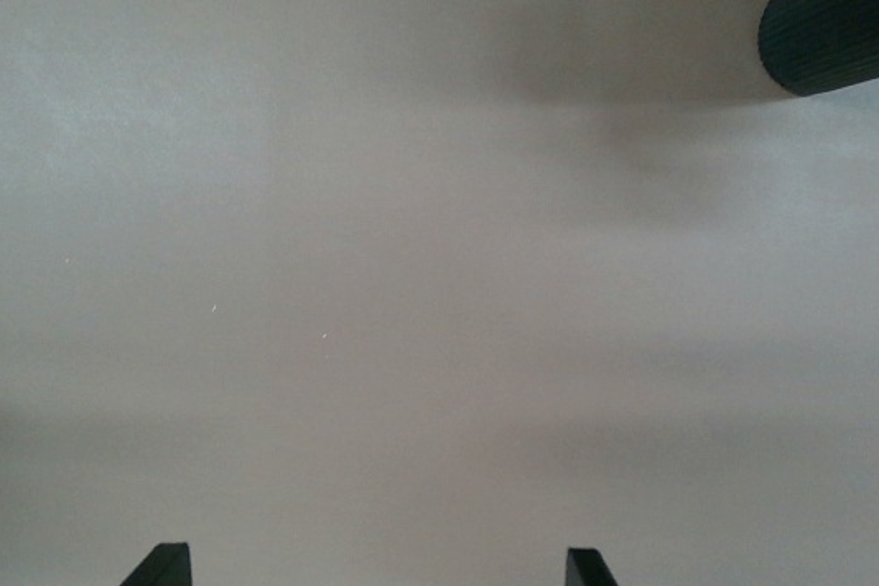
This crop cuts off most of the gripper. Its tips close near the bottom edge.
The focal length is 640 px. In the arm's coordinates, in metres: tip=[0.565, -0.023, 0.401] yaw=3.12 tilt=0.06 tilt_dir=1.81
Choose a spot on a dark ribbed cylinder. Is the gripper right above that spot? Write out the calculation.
Dark ribbed cylinder: pixel (860, 17)
Where the gripper would land: (403, 321)
Offset right in the picture: about 0.290 m
Offset up in the picture: about 0.211 m
Picture right, in the arm's axes = (cos(yaw), sin(yaw)) = (cos(3.12), sin(3.12)) = (-1.000, 0.022)
Picture up, in the arm's axes = (-sin(yaw), cos(yaw)) = (-0.022, -1.000)
Move = offset right * picture right + offset up * picture up = 0.290 * (-1.000, 0.022) + 0.211 * (-0.022, -1.000) = (-0.295, -0.205) m
New position = tip + move = (0.565, -0.023) + (-0.295, -0.205) = (0.270, -0.228) m
Distance to move = sqrt((-0.295)^2 + (-0.205)^2) = 0.359 m
Lined up (within 0.02 m)? 0.359 >= 0.02, so no
